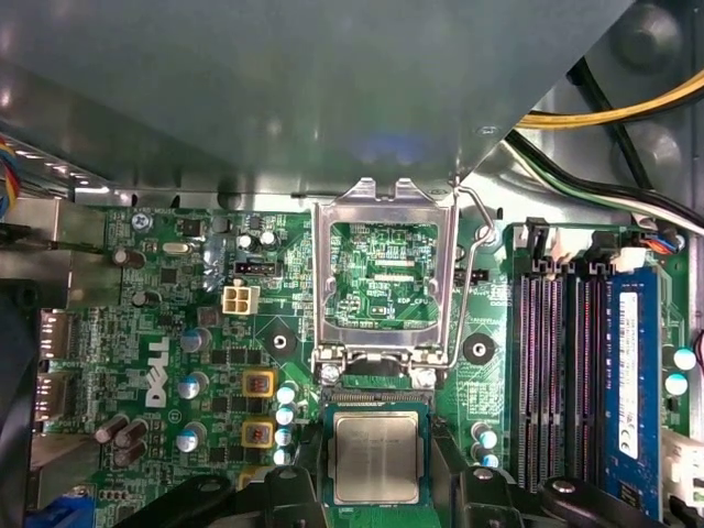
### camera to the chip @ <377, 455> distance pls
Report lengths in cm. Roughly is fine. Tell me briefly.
The chip @ <377, 455> has a depth from the camera of 15 cm.

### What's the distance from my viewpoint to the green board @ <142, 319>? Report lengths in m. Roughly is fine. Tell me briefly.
The camera sees the green board @ <142, 319> at a depth of 0.17 m.

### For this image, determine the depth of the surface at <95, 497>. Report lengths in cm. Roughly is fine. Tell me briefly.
The distance from the camera to the surface at <95, 497> is 16 cm.

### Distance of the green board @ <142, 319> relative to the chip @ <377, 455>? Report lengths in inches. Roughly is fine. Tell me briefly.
Going straight from the chip @ <377, 455> to the green board @ <142, 319> covers 4 in.

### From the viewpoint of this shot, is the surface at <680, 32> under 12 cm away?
No

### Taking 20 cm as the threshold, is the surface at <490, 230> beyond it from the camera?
No

